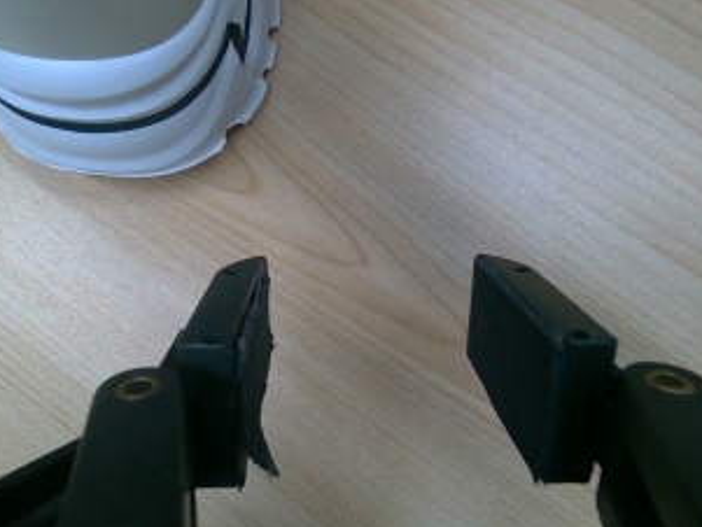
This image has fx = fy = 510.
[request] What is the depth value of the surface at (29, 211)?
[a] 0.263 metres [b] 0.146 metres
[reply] [b] 0.146 metres
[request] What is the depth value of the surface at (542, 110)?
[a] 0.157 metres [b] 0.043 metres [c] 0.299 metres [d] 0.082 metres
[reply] [a] 0.157 metres
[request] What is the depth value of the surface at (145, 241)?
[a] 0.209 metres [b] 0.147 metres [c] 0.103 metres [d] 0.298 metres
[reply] [b] 0.147 metres
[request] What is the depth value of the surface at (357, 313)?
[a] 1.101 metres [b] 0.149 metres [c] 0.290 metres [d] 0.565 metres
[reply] [b] 0.149 metres
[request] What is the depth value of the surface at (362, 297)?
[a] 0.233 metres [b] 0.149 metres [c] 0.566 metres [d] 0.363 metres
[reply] [b] 0.149 metres
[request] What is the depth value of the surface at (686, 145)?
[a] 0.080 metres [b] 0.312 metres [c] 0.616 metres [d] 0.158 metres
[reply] [d] 0.158 metres
